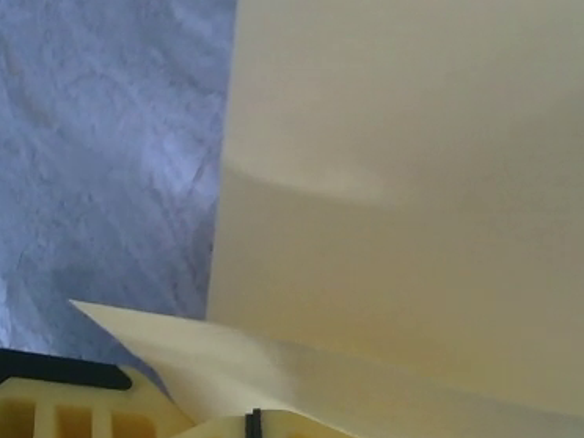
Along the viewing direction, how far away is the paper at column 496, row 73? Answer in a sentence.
By my estimate, the paper at column 496, row 73 is 9.0 cm from the camera.
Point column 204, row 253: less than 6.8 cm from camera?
no
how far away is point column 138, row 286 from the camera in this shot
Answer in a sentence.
From the viewpoint of this photo, point column 138, row 286 is 15.0 cm away.
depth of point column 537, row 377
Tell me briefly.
Point column 537, row 377 sits 9.4 cm from the camera.
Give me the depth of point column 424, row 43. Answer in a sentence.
The range from the camera to point column 424, row 43 is 9.6 cm.
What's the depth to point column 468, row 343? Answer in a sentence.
In this image, the depth of point column 468, row 343 is roughly 10.0 cm.
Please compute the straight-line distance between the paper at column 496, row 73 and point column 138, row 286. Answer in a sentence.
A straight line from the paper at column 496, row 73 to point column 138, row 286 would be 9.8 cm long.
